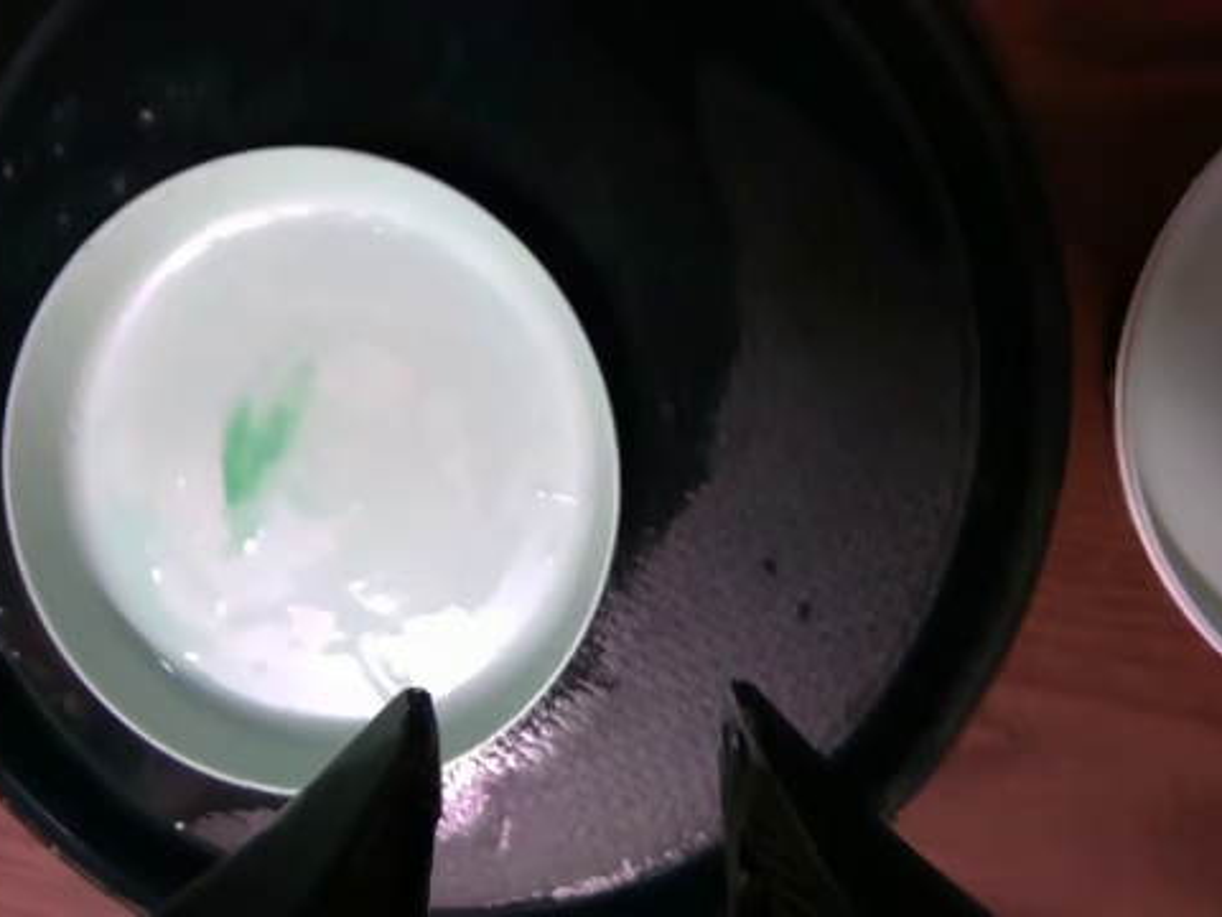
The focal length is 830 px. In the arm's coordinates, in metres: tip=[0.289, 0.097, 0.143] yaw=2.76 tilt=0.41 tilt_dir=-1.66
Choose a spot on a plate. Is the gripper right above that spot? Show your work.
Plate: at (311, 459)
Where the gripper would land: (632, 557)
Error right in the picture: about -0.097 m
Error up in the picture: about 0.028 m
Picture right, in the arm's axes = (cos(yaw), sin(yaw)) = (cos(2.76), sin(2.76)) = (-0.928, 0.372)
Picture up, in the arm's axes = (-sin(yaw), cos(yaw)) = (-0.372, -0.928)
Move = error right * picture right + error up * picture up = -0.097 * (-0.928, 0.372) + 0.028 * (-0.372, -0.928) = (0.080, -0.062) m
Target = tip + move = (0.289, 0.097) + (0.080, -0.062) = (0.369, 0.035) m
Length of the move = sqrt(0.080^2 + (-0.062)^2) = 0.101 m
Lined up (within 0.02 m)? 0.101 >= 0.02, so no
